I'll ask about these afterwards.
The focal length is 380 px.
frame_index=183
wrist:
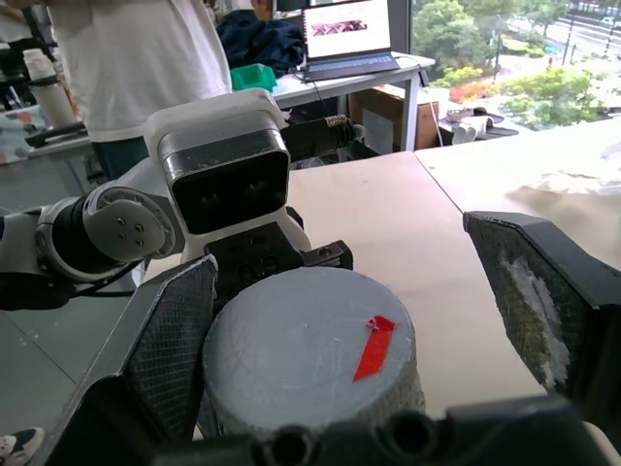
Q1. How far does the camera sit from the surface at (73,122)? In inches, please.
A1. 44.5 inches.

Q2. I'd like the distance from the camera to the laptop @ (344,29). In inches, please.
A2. 54.6 inches.

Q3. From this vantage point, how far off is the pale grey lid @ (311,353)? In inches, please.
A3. 3.2 inches.

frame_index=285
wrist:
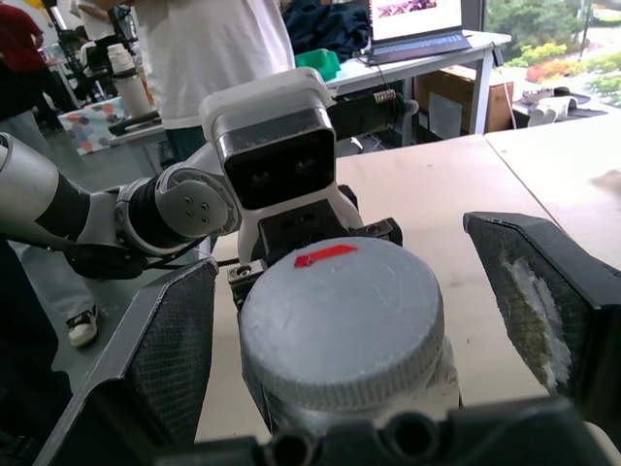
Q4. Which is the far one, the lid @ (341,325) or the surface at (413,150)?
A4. The surface at (413,150).

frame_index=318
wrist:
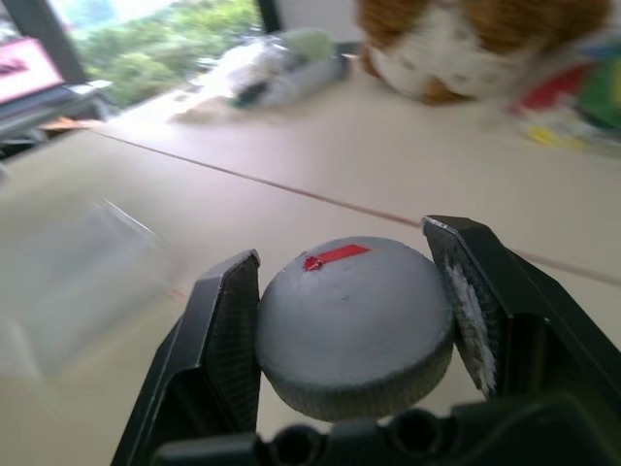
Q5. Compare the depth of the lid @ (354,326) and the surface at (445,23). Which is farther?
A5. The surface at (445,23).

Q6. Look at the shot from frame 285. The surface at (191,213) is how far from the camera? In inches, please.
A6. 10.6 inches.

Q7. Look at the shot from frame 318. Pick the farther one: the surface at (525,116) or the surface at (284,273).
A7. The surface at (525,116).

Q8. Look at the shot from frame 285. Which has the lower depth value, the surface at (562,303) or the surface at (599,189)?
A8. The surface at (562,303).

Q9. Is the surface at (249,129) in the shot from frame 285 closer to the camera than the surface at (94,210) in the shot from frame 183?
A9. Yes.

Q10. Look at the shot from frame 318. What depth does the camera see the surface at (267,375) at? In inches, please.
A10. 3.1 inches.

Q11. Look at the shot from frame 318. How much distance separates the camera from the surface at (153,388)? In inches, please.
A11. 2.4 inches.

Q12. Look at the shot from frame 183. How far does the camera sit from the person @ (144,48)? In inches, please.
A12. 36.1 inches.

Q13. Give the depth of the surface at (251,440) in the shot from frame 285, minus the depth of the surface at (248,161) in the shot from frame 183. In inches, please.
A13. -3.1 inches.

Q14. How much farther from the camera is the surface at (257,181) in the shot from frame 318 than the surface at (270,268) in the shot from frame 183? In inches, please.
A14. 7.6 inches.

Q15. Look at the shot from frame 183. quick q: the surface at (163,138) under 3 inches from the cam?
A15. No.

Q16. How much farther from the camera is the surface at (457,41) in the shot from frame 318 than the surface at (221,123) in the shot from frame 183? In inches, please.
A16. 6.8 inches.

